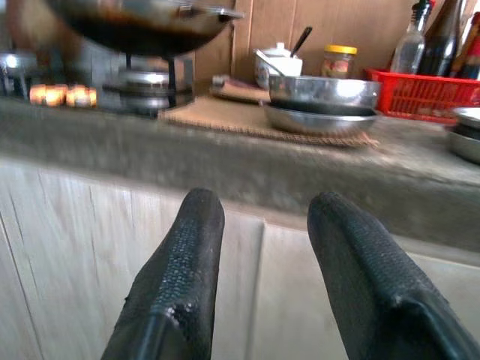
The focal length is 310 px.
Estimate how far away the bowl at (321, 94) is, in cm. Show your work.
Actual span ≈ 14.6 cm
Endpoints: (269, 91), (377, 99)
Span in the image = √((377 - 269)² + (99 - 91)²) = 108 px
Depth = focal length · actual span / span in the image = 310 · 14.6 / 108 = 41.9 cm
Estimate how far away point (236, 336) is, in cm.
49.5
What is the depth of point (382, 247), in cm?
6.5
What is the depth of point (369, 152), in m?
0.374
